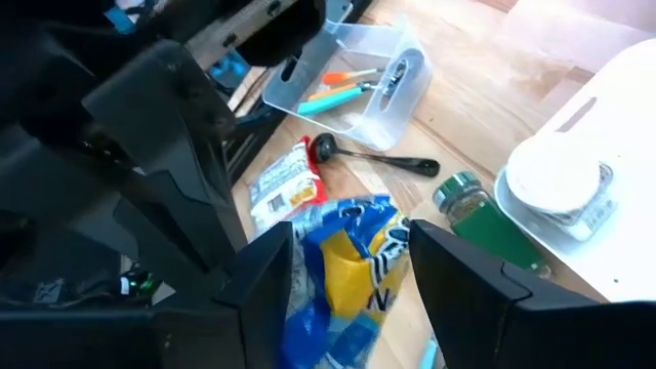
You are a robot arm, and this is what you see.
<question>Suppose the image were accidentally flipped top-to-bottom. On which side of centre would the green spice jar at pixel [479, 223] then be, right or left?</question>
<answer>right</answer>
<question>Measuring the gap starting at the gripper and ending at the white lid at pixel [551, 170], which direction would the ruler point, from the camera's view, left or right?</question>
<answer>right</answer>
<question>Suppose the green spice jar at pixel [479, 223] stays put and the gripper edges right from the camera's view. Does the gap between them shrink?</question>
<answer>yes</answer>
